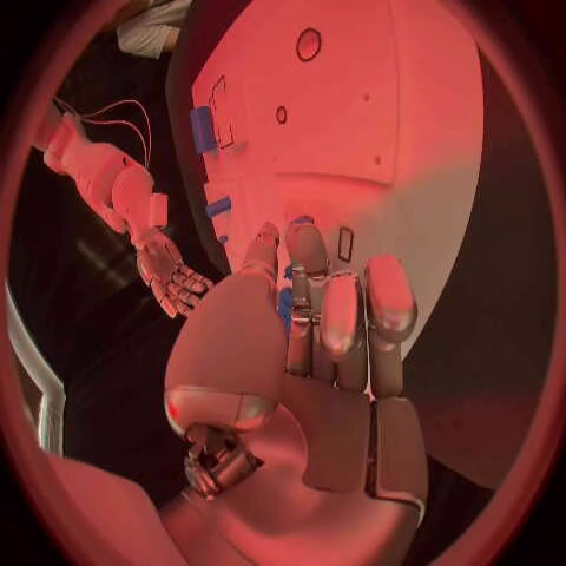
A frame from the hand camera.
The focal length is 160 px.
Query: Give the depth of the spot at 257,211 relative to the camera. Roughly is fine.
Result: 199 millimetres
Query: Identify the one closer to the camera: the spot at 388,165 or the spot at 249,203.
Result: The spot at 388,165
Query: Along the viewing direction, how far away is the spot at 315,159? Roughly is fine.
Result: 105 millimetres
